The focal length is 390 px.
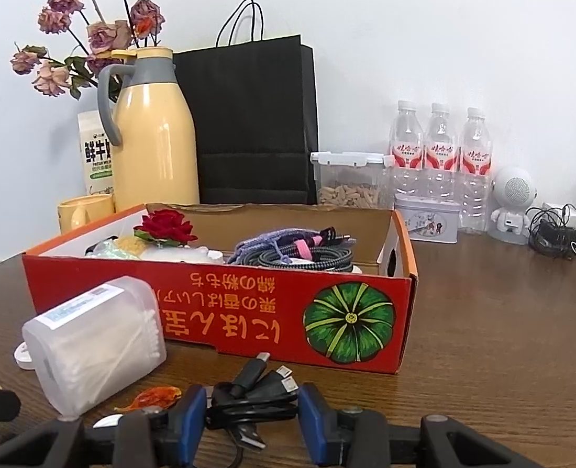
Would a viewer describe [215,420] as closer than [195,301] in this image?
Yes

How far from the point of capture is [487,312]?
349 millimetres

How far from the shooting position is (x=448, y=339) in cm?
29.8

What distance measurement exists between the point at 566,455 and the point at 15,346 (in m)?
0.429

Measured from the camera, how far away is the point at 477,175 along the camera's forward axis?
0.625 m

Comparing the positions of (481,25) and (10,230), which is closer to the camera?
(481,25)

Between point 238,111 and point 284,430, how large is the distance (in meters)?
0.567

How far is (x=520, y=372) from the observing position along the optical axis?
0.246 metres

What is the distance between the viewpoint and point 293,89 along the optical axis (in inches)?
24.14

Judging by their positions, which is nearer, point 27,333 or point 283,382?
point 283,382

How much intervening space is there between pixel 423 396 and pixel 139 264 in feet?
0.712

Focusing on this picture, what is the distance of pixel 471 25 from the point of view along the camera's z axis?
0.609 meters

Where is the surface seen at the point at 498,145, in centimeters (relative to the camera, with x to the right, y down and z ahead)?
(39.8, -18.1, 65.3)

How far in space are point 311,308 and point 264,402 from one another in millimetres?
114

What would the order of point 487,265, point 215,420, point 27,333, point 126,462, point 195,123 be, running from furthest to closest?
1. point 195,123
2. point 487,265
3. point 27,333
4. point 215,420
5. point 126,462

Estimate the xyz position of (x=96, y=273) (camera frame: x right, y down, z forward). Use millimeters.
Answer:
(-149, 27, 278)

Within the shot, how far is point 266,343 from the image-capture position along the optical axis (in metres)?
0.265

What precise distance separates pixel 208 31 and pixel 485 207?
643 millimetres

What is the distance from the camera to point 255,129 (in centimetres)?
65.2

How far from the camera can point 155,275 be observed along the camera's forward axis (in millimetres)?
267

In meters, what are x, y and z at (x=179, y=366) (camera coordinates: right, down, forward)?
(-0.077, 0.093, 0.258)

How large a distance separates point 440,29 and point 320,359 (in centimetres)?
66.5

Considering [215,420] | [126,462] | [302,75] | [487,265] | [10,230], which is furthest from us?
[10,230]
